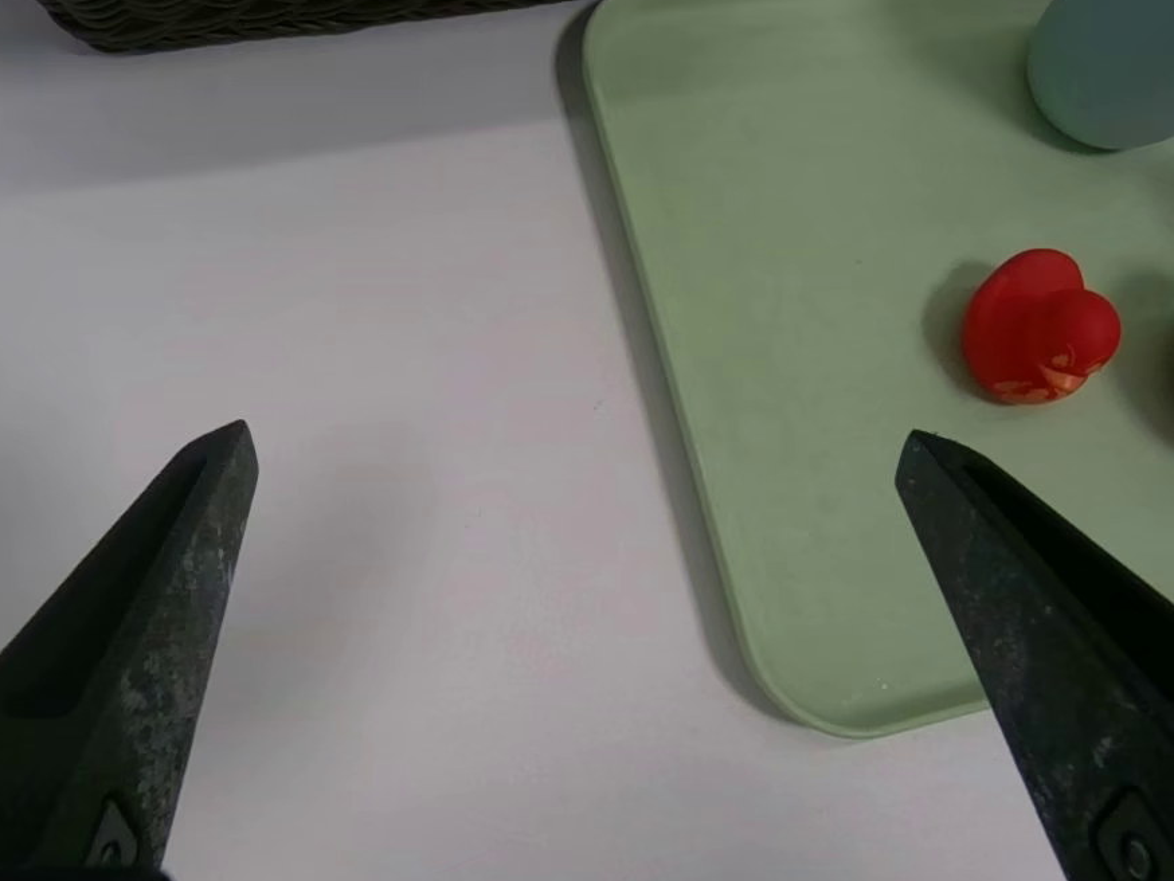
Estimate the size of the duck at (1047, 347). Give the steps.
Real span ≈ 4.6 cm
Edges: (988, 277), (1080, 386)
Span in the image = √((1080 - 988)² + (386 - 277)²) = 143 px
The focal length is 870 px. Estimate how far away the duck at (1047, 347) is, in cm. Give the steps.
Depth = focal length × real span / span in the image = 870 × 4.6 / 143 = 28.0 cm
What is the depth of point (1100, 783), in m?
0.082
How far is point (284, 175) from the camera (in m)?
0.292
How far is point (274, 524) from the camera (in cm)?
26.3
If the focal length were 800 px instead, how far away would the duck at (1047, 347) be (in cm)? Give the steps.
Depth = focal length × real span / span in the image = 800 × 4.6 / 143 = 25.7 cm
